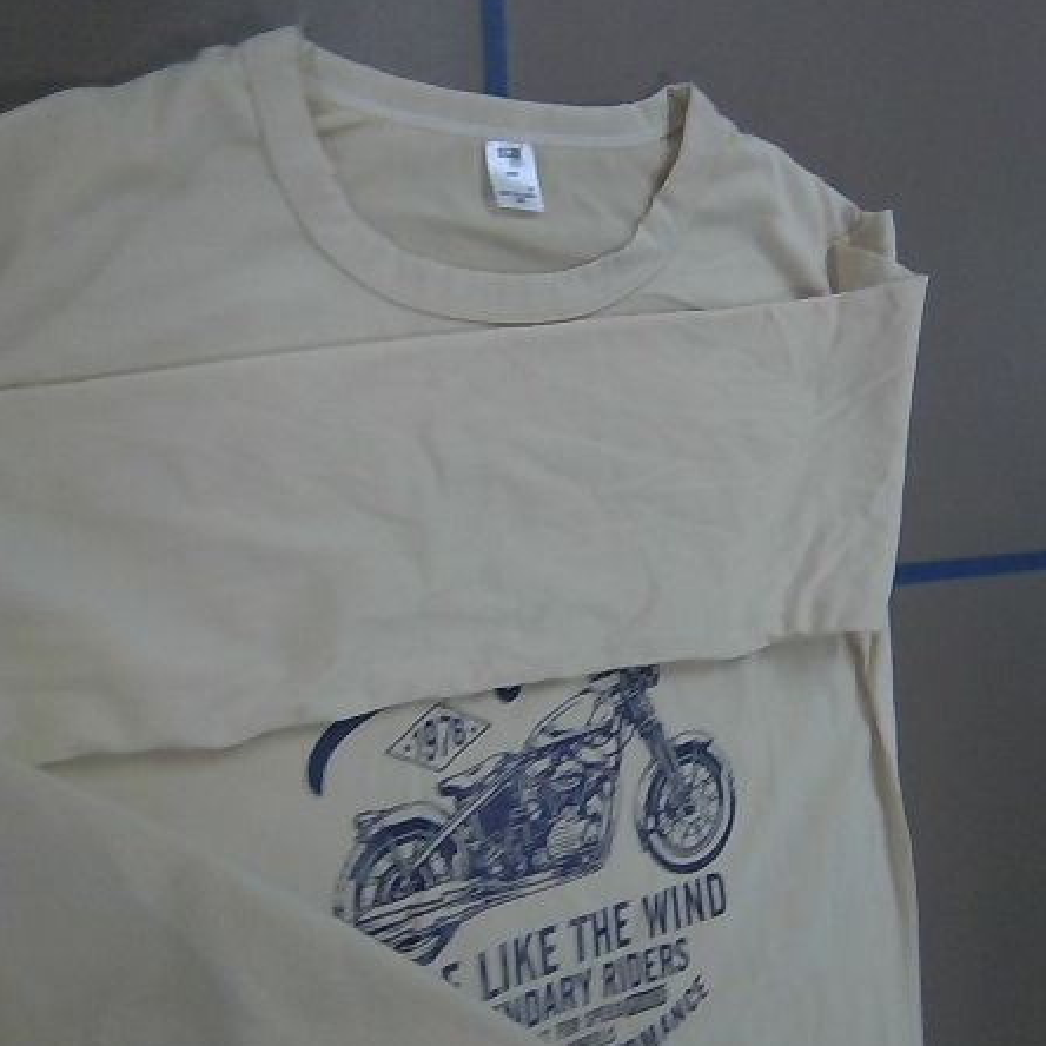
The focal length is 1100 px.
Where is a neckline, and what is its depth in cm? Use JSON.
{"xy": [288, 67], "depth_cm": 34.0}
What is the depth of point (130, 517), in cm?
31.8
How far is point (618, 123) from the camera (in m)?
0.43
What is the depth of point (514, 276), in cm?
39.7
